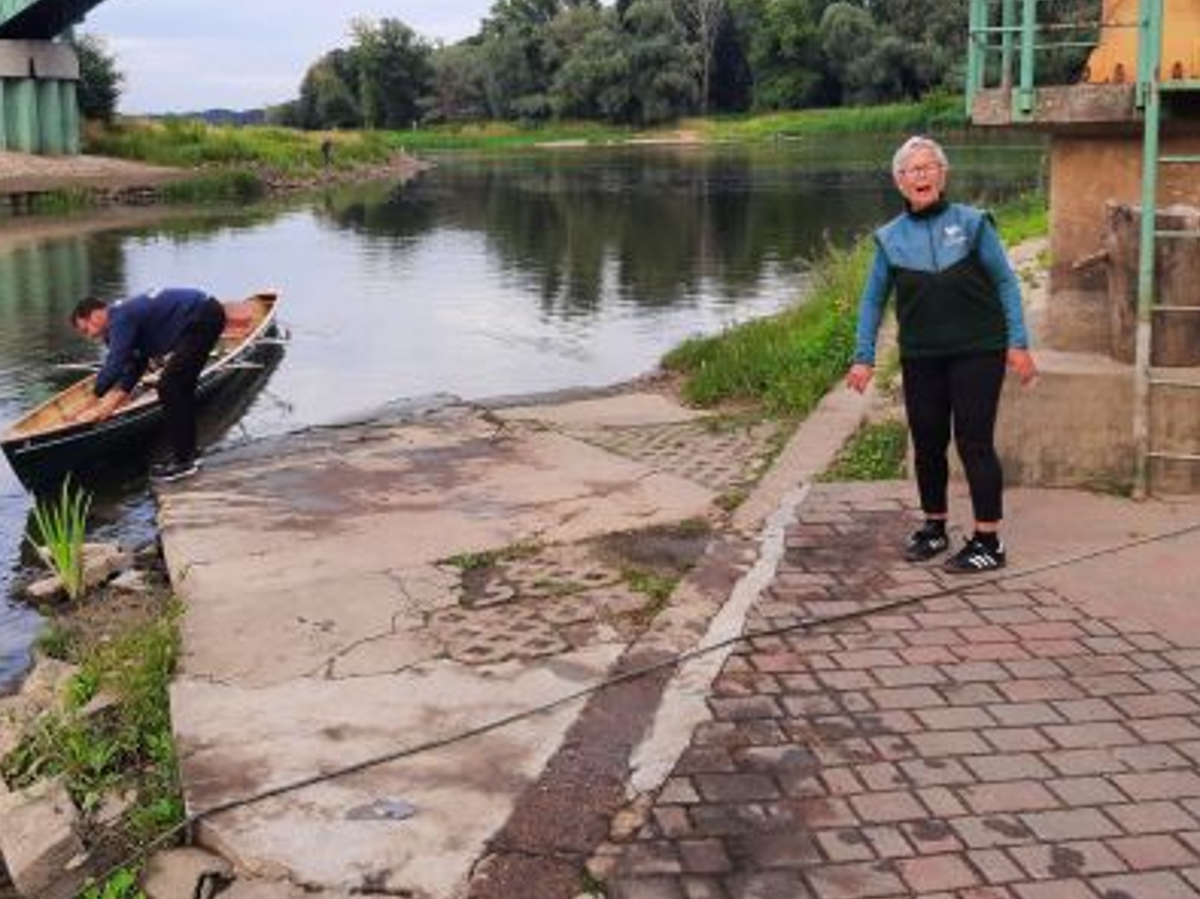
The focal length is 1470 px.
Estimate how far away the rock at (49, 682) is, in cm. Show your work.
Endpoints: (61, 659), (37, 705)
Physical size ≈ 22.7 cm
Size in pixels = √((61 - 37)² + (705 - 659)²) = 52 px
Distance from the camera = focal length × physical size / size in pixels = 1470 × 22.7 / 52 = 641.7 cm
